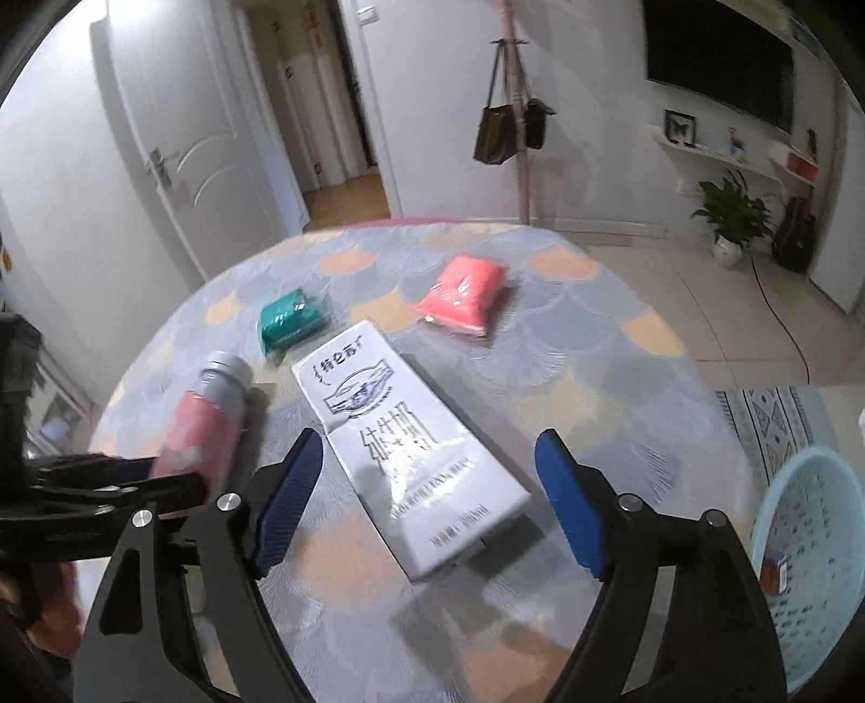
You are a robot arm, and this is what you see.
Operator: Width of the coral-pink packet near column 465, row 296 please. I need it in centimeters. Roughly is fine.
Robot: I'd say 4 cm.
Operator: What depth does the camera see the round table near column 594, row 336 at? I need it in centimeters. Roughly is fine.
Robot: That's 20 cm.
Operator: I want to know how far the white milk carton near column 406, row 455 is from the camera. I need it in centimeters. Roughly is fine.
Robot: Roughly 13 cm from the viewpoint.
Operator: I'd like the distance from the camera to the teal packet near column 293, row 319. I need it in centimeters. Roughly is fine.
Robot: Roughly 24 cm.
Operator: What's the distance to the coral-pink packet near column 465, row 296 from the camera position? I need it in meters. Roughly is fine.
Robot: Depth: 0.22 m.
